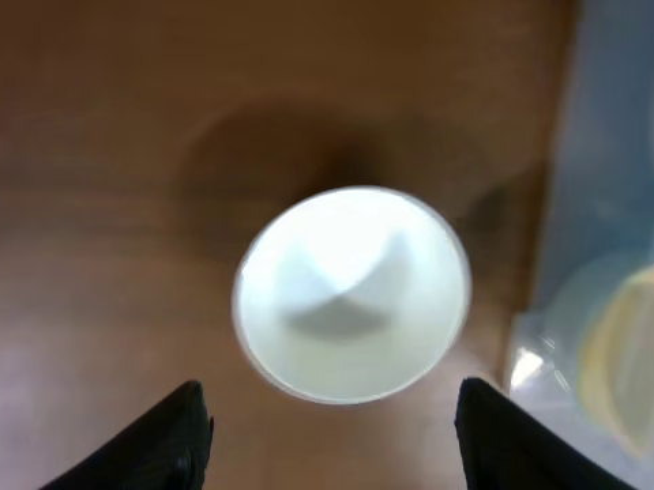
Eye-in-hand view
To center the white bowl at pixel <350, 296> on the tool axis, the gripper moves 0.3 inches to the right and 2.9 inches down.
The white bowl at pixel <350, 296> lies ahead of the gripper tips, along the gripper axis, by 6.3 inches.
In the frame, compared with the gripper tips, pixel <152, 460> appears lower.
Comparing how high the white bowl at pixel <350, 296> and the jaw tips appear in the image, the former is higher.
